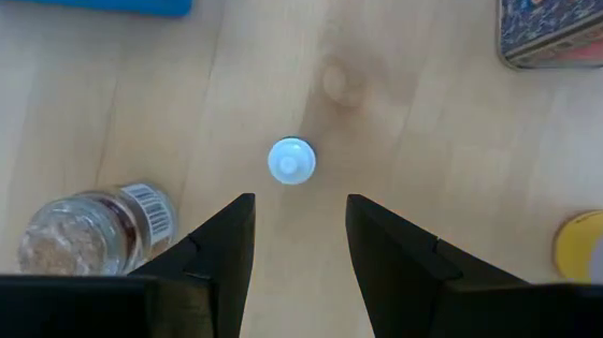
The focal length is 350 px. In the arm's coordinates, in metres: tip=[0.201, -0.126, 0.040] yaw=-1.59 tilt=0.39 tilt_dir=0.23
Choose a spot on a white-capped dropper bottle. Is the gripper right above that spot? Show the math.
White-capped dropper bottle: at (290, 161)
Going straight down, the gripper lands at: (301, 192)
Error right in the picture ≈ -0.004 m
Error up in the picture ≈ 0.015 m
Picture right, in the arm's axes = (cos(yaw), sin(yaw)) = (cos(-1.59), sin(-1.59)) = (-0.019, -1.000)
Picture up, in the arm's axes = (-sin(yaw), cos(yaw)) = (1.000, -0.019)
Move = error right × picture right + error up × picture up = -0.004 × (-0.019, -1.000) + 0.015 × (1.000, -0.019) = (0.015, 0.004) m
Target = tip + move = (0.201, -0.126) + (0.015, 0.004) = (0.216, -0.122) m
Length of the move = √(0.015² + 0.004²) = 0.016 m
Lined up (within 0.02 m)? 0.016 < 0.02, so yes
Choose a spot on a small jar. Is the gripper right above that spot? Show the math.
Small jar: at (97, 233)
Going straight down, the gripper lands at: (301, 192)
Error right in the picture ≈ -0.072 m
Error up in the picture ≈ -0.011 m
Picture right, in the arm's axes = (cos(yaw), sin(yaw)) = (cos(-1.59), sin(-1.59)) = (-0.019, -1.000)
Picture up, in the arm's axes = (-sin(yaw), cos(yaw)) = (1.000, -0.019)
Move = error right × picture right + error up × picture up = -0.072 × (-0.019, -1.000) + (-0.011) × (1.000, -0.019) = (-0.010, 0.072) m
Target = tip + move = (0.201, -0.126) + (-0.010, 0.072) = (0.191, -0.054) m
Length of the move = √((-0.010)² + 0.072²) = 0.073 m
Lined up (within 0.02 m)? 0.073 ≥ 0.02, so no
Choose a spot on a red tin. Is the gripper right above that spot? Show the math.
Red tin: at (555, 5)
Going straight down, the gripper lands at: (301, 192)
Error right in the picture ≈ 0.083 m
Error up in the picture ≈ 0.066 m
Picture right, in the arm's axes = (cos(yaw), sin(yaw)) = (cos(-1.59), sin(-1.59)) = (-0.019, -1.000)
Picture up, in the arm's axes = (-sin(yaw), cos(yaw)) = (1.000, -0.019)
Move = error right × picture right + error up × picture up = 0.083 × (-0.019, -1.000) + 0.066 × (1.000, -0.019) = (0.064, -0.084) m
Target = tip + move = (0.201, -0.126) + (0.064, -0.084) = (0.265, -0.210) m
Length of the move = √(0.064² + (-0.084)²) = 0.106 m
Lined up (within 0.02 m)? 0.106 ≥ 0.02, so no
